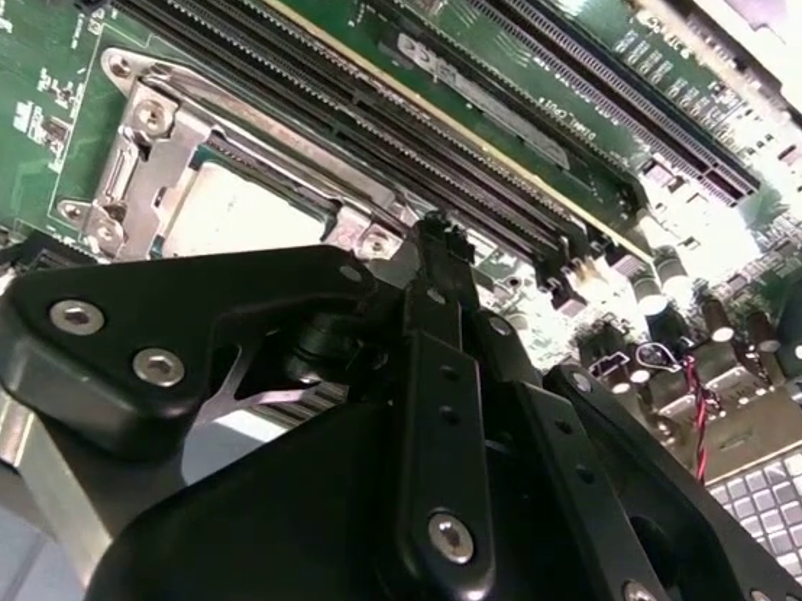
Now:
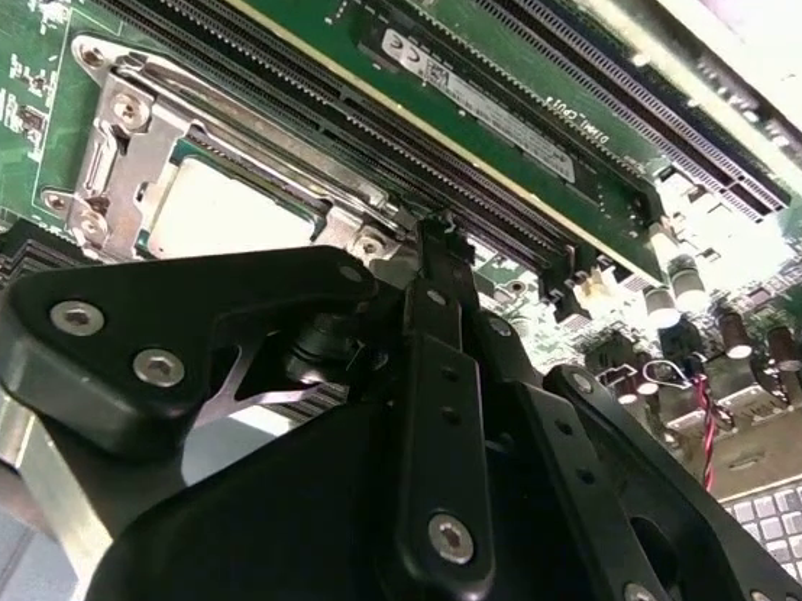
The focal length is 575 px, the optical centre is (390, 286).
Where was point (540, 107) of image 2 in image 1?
[534, 107]
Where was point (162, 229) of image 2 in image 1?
[178, 234]
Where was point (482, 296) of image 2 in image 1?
[482, 291]
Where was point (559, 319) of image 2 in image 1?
[556, 306]
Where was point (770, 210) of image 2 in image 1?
[743, 195]
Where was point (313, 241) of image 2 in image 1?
[322, 240]
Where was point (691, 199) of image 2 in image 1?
[671, 190]
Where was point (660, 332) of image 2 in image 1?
[649, 320]
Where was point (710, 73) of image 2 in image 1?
[697, 29]
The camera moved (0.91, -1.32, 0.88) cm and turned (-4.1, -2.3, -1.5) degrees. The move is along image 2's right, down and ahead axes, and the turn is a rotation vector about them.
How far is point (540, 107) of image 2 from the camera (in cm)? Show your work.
Match in image 1: (534, 107)
Lens distortion: small
With the camera's turn undone = (534, 107) rotated by (4.1, 2.3, 1.5) degrees = (568, 63)
Disparity in y = 63 - 107 = -44 px
Pixels from centre = 63 - 286 = -223 px
Depth = (focal length * move down - pixels from centre * move ahead) / disparity = (575 * (-1.32) - (-223) * 0.88) / (-44) = (-759 - (-196.24)) / (-44) = -562.76 / (-44) = 12.8 cm
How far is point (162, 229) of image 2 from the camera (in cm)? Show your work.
Match in image 1: (178, 234)
Lens distortion: small
With the camera's turn undone = (178, 234) rotated by (4.1, 2.3, 1.5) degrees = (204, 188)
Disparity in x = 204 - 162 = 42 px
Pixels from centre = 204 - 390 = -186 px
Depth = (focal length * move right - pixels from centre * move ahead) / disparity = (575 * 0.91 - (-186) * 0.88) / 42 = (523.25 - (-163.68)) / 42 = 686.93 / 42 = 16.4 cm
